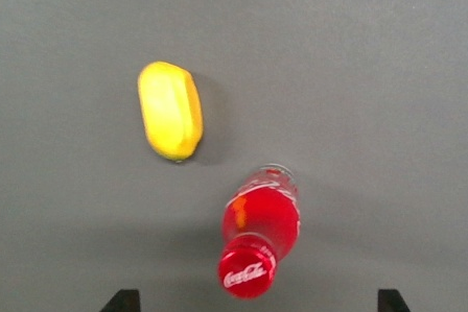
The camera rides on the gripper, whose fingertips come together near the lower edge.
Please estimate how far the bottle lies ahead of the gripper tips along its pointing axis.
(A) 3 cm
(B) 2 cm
A
